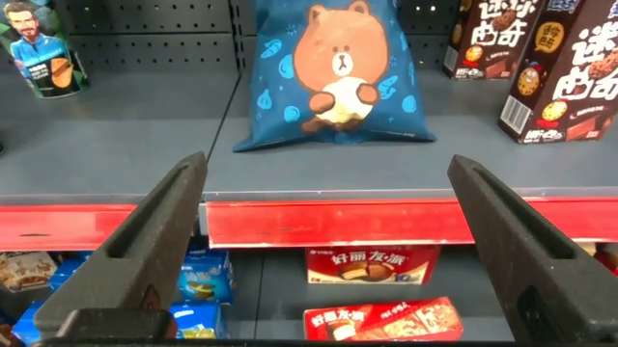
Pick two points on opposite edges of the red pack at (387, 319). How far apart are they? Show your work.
Actual span ≈ 23.9 cm
Endpoints: (304, 319), (460, 319)
Apparent span = 460 − 304 = 156 px
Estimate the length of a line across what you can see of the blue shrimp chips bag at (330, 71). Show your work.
Actual span ≈ 15.0 cm
Endpoints: (252, 75), (413, 67)
Apparent span = √((413 − 252)² + (75 − 67)²) = 161 px
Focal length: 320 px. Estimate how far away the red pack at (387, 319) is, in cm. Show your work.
Distance from the camera = focal length × actual span ÷ apparent span = 320 × 23.9 ÷ 156 = 49.0 cm
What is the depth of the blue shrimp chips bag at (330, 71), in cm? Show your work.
Distance from the camera = focal length × actual span ÷ apparent span = 320 × 15.0 ÷ 161 = 29.8 cm
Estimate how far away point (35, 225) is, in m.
0.272
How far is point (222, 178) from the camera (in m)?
0.284
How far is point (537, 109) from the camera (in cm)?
30.0
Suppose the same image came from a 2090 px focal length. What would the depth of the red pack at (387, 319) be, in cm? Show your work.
Distance from the camera = focal length × actual span ÷ apparent span = 2090 × 23.9 ÷ 156 = 320.2 cm
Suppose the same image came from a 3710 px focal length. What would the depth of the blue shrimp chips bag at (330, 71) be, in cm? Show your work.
Distance from the camera = focal length × actual span ÷ apparent span = 3710 × 15.0 ÷ 161 = 345.7 cm
